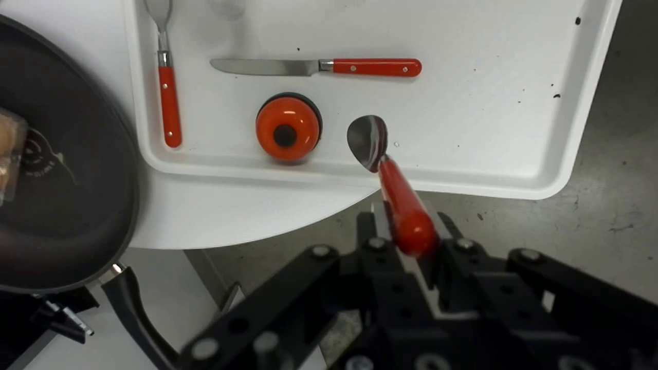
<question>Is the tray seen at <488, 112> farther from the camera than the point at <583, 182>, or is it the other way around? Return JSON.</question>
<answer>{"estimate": "point at <583, 182>"}</answer>
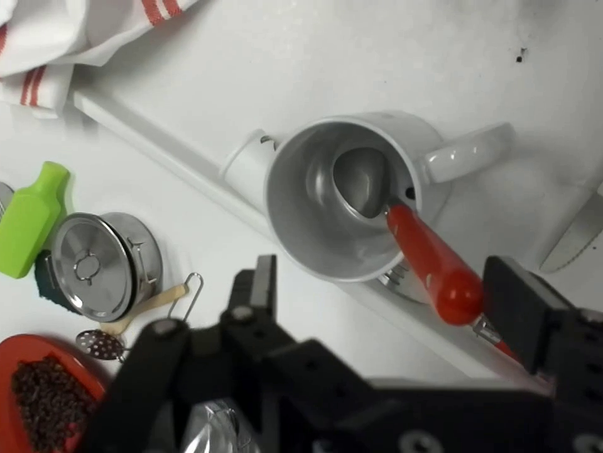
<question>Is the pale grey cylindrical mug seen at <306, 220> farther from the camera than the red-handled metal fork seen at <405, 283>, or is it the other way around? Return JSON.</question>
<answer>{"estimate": "red-handled metal fork"}</answer>
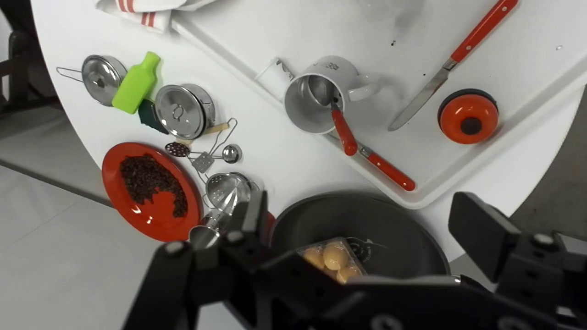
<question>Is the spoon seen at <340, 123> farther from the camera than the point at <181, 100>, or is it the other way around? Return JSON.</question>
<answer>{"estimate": "point at <181, 100>"}</answer>
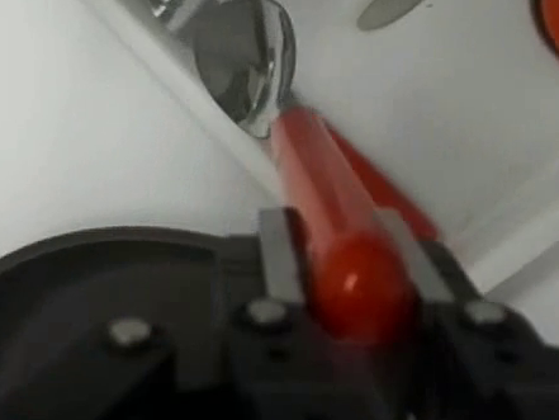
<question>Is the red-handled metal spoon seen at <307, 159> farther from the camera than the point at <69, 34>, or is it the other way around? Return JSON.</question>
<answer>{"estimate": "point at <69, 34>"}</answer>
